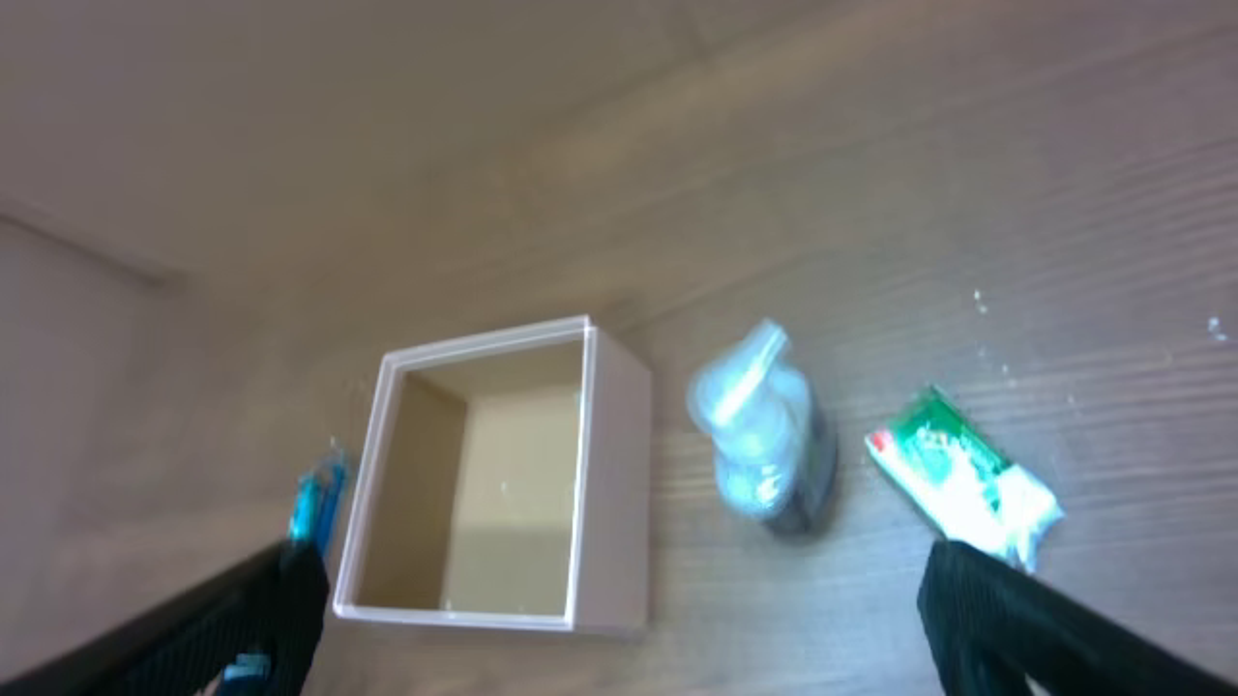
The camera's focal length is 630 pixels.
From where the camera sits, is the box @ (496, 542) closer or farther than the green soap packet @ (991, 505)?
farther
Looking at this image, is the box @ (496, 542) placed to the right or the left of the green soap packet?
left
Is the green soap packet narrow enough for gripper fingers that max out at 10 cm?
Yes.
